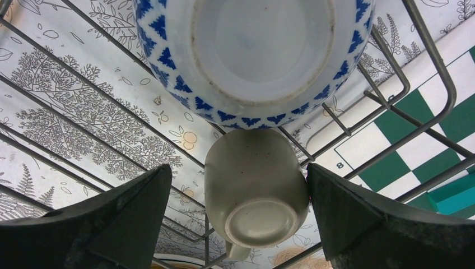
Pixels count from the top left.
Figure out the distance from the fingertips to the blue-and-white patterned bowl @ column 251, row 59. The blue-and-white patterned bowl @ column 251, row 59 sits 79 millimeters from the gripper's fingertips.
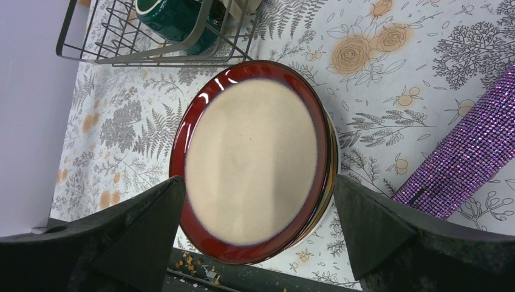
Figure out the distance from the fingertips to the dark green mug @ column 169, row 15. The dark green mug @ column 169, row 15 sits 271 millimeters from the gripper's fingertips.
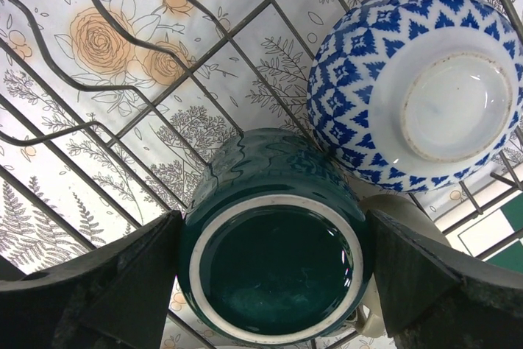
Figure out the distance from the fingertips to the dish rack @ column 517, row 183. The dish rack @ column 517, row 183 sits 173 millimeters from the gripper's fingertips.
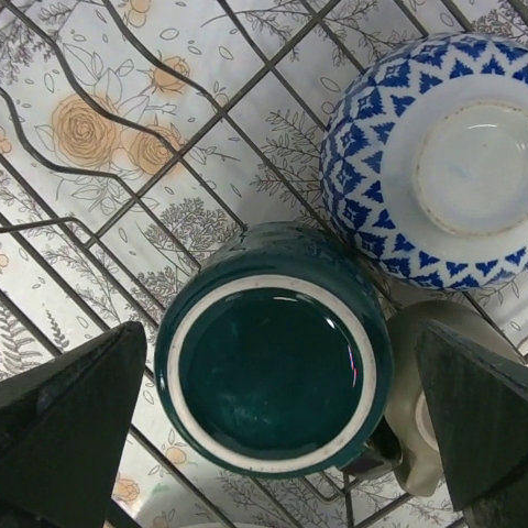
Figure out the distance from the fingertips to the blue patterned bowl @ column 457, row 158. The blue patterned bowl @ column 457, row 158 sits 86 millimeters from the gripper's fingertips.
